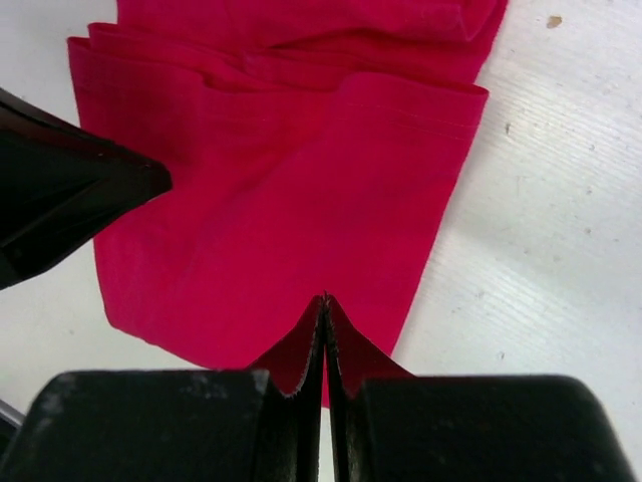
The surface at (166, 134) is 3.2 centimetres above the tabletop.
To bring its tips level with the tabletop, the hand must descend 8.9 centimetres.
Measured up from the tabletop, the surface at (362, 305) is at 1.6 centimetres.
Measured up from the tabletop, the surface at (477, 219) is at 0.0 centimetres.
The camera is 21.7 centimetres above the tabletop.
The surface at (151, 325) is 3.7 centimetres above the tabletop.
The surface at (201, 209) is 2.7 centimetres above the tabletop.
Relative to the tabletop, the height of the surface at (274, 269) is 2.8 centimetres.
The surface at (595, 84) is 0.0 centimetres above the tabletop.
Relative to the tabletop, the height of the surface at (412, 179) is 2.1 centimetres.
